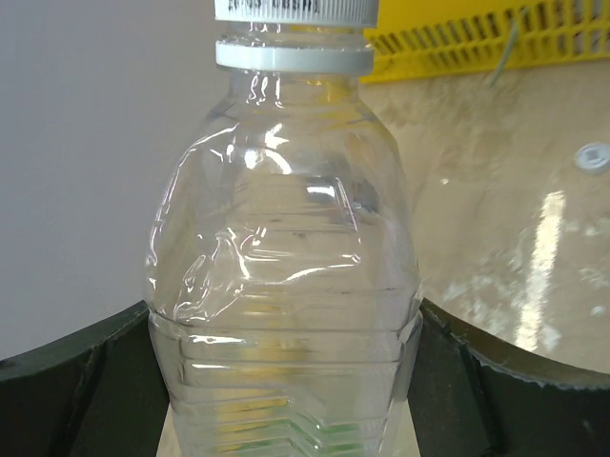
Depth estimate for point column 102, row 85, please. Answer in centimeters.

Roughly 55.7 centimeters from the viewpoint.

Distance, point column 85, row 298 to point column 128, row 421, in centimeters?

Around 56.2 centimeters.

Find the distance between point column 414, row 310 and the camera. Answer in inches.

The camera is 4.8 inches from point column 414, row 310.

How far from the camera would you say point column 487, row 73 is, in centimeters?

Point column 487, row 73 sits about 49.3 centimeters away.

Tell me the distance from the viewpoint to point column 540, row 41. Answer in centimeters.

I'd estimate 40.8 centimeters.

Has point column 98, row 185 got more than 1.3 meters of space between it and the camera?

Nope

